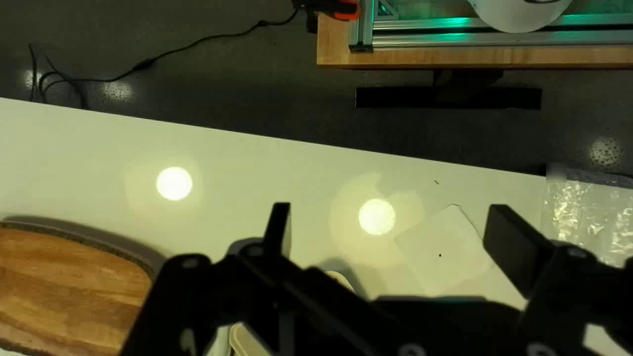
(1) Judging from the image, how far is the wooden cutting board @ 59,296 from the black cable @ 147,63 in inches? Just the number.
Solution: 49.8
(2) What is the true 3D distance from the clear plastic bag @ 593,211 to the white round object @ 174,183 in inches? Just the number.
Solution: 28.6
